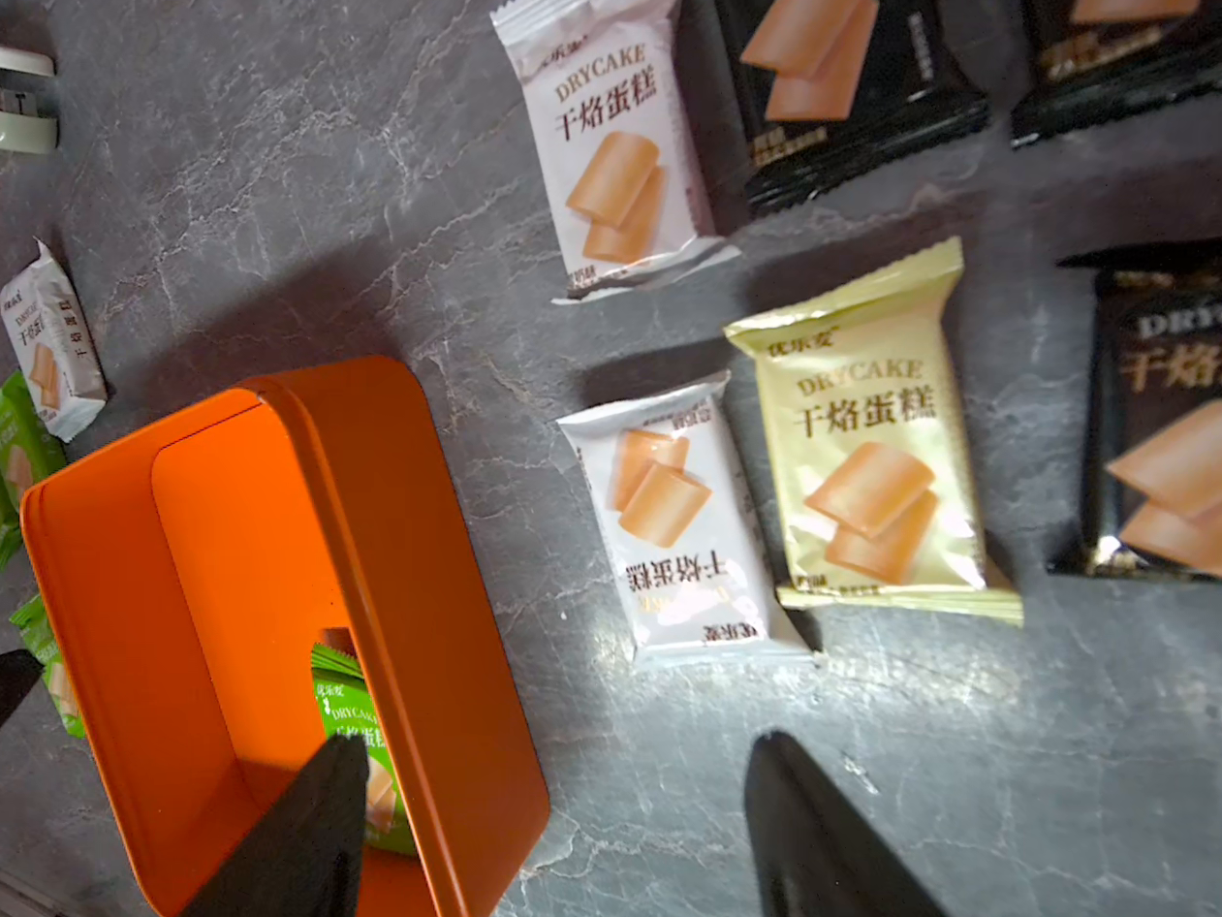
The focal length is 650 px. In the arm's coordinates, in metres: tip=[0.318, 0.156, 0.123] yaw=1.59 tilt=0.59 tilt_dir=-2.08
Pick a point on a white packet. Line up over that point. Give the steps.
White packet: pixel (679, 528)
Where the gripper would land: (733, 544)
Offset right in the image ≈ -0.016 m
Offset up in the image ≈ 0.002 m
Image right, in the arm's axes = (cos(yaw), sin(yaw)) = (cos(1.59), sin(1.59)) = (-0.019, 1.000)
Image up, in the arm's axes = (-sin(yaw), cos(yaw)) = (-1.000, -0.019)
Move = offset right * image right + offset up * image up = -0.016 * (-0.019, 1.000) + 0.002 * (-1.000, -0.019) = (-0.002, -0.016) m
Target = tip + move = (0.318, 0.156) + (-0.002, -0.016) = (0.316, 0.140) m
Distance to move = sqrt((-0.002)^2 + (-0.016)^2) = 0.016 m
Lined up before the move (within 0.02 m)? 0.016 < 0.02, so yes
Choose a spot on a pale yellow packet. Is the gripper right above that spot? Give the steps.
Pale yellow packet: pixel (861, 395)
Where the gripper would land: (733, 544)
Offset right in the image ≈ 0.029 m
Offset up in the image ≈ 0.041 m
Image right, in the arm's axes = (cos(yaw), sin(yaw)) = (cos(1.59), sin(1.59)) = (-0.019, 1.000)
Image up, in the arm's axes = (-sin(yaw), cos(yaw)) = (-1.000, -0.019)
Move = offset right * image right + offset up * image up = 0.029 * (-0.019, 1.000) + 0.041 * (-1.000, -0.019) = (-0.042, 0.028) m
Target = tip + move = (0.318, 0.156) + (-0.042, 0.028) = (0.276, 0.184) m
Distance to move = sqrt((-0.042)^2 + 0.028^2) = 0.050 m
Lined up (within 0.02 m)? 0.050 >= 0.02, so no
